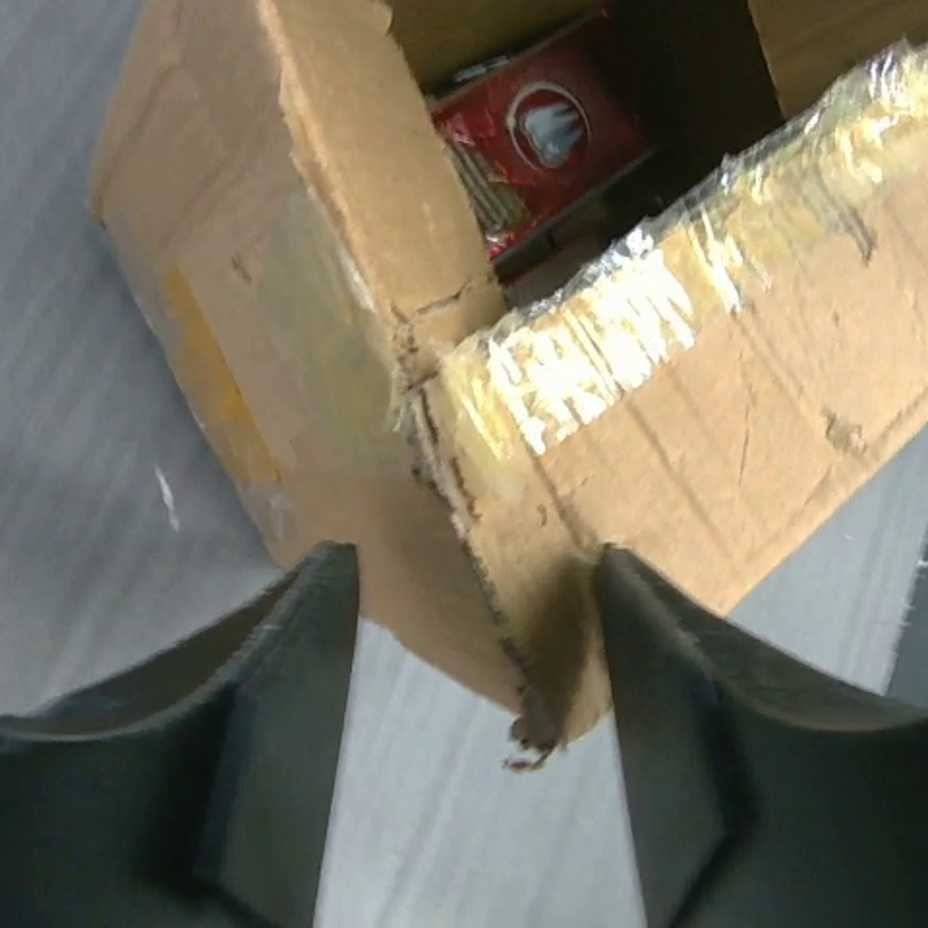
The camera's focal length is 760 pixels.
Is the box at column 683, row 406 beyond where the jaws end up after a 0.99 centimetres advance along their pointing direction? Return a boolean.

true

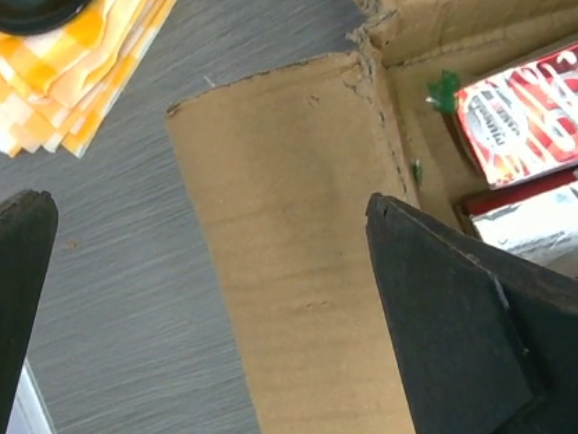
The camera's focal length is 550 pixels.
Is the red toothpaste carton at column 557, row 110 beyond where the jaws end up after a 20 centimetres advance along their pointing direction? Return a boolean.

false

